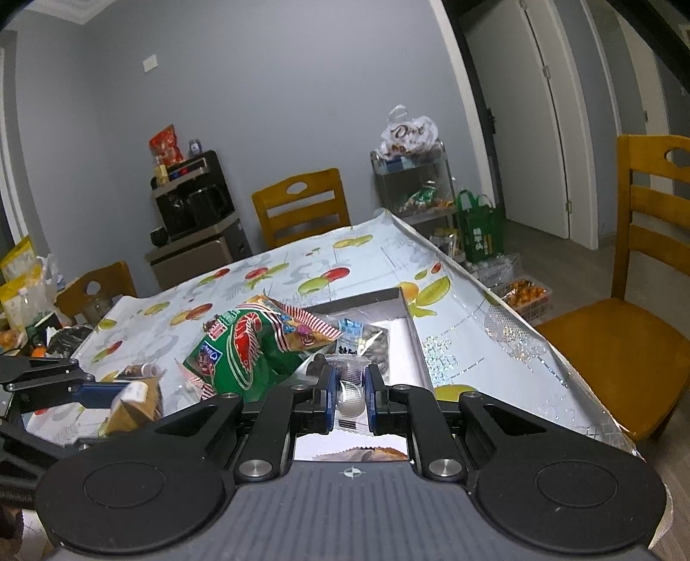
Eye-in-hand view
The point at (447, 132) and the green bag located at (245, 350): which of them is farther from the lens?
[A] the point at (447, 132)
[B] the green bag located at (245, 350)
[A] the point at (447, 132)
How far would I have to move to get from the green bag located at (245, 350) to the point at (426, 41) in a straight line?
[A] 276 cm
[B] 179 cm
[B] 179 cm
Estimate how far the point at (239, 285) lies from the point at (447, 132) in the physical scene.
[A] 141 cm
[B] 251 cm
[A] 141 cm
